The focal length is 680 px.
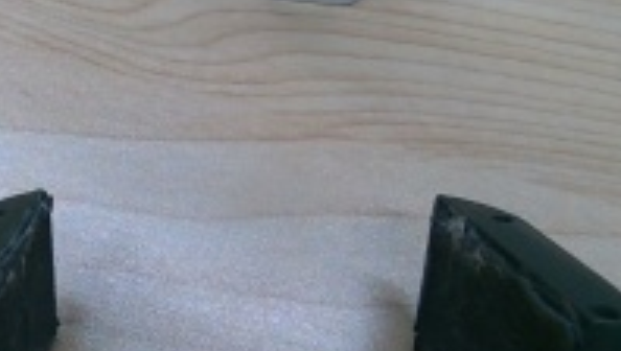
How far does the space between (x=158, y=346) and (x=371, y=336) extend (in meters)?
0.034

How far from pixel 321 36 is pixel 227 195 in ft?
0.142

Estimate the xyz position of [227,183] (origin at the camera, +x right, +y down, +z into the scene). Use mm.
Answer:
(-15, 1, 121)

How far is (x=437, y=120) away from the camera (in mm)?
137

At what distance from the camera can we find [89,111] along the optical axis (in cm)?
12.5

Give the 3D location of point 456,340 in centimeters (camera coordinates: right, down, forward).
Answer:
(1.8, 2.1, 8.9)

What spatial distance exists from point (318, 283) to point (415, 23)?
0.209 feet

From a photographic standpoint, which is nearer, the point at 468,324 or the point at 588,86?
the point at 468,324

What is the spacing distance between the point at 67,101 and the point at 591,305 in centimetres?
9.4

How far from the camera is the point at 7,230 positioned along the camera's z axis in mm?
77

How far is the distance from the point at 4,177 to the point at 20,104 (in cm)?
1.6

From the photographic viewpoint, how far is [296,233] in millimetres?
118

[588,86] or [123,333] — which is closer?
[123,333]

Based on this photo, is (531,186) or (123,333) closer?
(123,333)

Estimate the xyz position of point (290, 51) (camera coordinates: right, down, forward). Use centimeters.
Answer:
(-0.5, -2.5, 14.0)

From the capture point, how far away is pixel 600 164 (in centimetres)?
13.7

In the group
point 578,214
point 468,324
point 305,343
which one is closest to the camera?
point 468,324

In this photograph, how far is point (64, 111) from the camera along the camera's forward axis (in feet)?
0.406

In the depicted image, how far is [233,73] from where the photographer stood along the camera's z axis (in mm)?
135

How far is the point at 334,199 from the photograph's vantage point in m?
0.123

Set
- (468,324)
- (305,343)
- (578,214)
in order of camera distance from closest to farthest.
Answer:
(468,324), (305,343), (578,214)

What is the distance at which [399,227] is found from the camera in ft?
0.402
